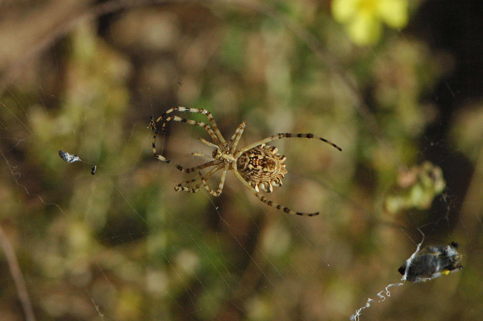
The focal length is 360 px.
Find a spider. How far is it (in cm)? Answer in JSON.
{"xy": [234, 159], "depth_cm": 10.2}
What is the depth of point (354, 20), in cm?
13.2
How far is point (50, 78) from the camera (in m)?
0.12
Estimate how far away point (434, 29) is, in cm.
13.2
